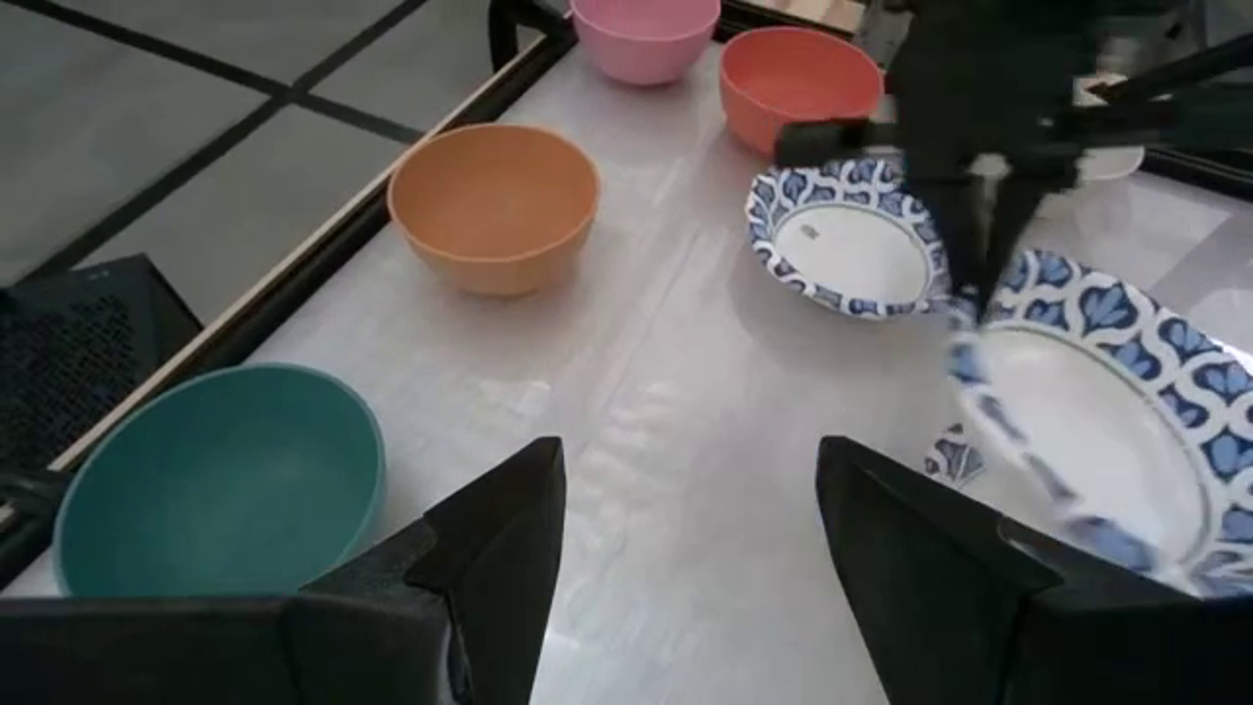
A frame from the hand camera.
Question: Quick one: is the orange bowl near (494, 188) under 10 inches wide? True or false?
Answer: True

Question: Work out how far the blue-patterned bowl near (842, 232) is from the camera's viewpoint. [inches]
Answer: In this image, the depth of the blue-patterned bowl near (842, 232) is roughly 22.1 inches.

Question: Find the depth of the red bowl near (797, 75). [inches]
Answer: Measured from the camera, the red bowl near (797, 75) is 25.2 inches away.

